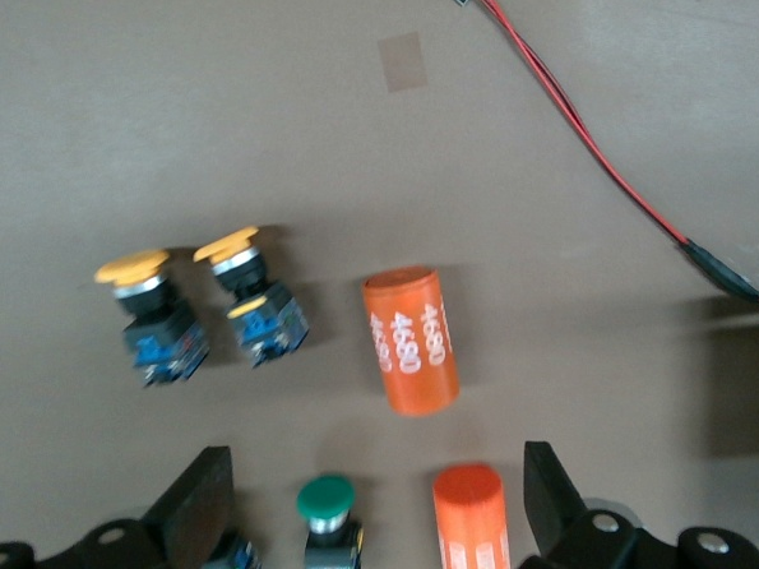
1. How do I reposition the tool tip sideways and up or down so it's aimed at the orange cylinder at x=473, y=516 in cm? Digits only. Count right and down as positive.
[4.8, 10.3]
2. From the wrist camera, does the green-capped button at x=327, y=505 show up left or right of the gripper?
left
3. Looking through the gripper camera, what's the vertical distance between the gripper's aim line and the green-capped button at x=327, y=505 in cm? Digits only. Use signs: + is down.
10.7
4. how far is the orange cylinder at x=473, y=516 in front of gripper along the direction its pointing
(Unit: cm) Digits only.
13.2
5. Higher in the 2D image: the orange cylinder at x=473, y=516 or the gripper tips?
the gripper tips
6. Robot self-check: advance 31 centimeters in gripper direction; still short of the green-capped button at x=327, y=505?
no
